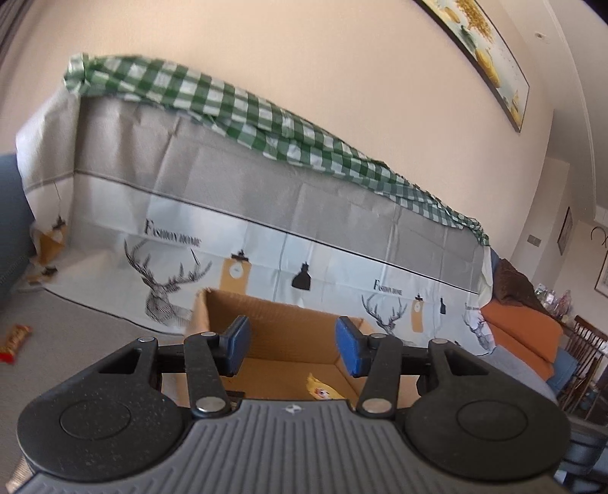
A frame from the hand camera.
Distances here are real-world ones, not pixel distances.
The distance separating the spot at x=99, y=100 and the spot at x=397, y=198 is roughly 815 mm.
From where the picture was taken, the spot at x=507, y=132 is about 1176 mm away.
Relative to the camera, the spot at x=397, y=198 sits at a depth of 801 mm.
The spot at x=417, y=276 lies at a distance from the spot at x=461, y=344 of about 362 mm.
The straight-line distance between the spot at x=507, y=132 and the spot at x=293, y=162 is 1455 mm.
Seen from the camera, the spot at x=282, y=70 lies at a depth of 662 mm.
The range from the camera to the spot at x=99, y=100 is 394 mm.
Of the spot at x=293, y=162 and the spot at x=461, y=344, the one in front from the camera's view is the spot at x=293, y=162.
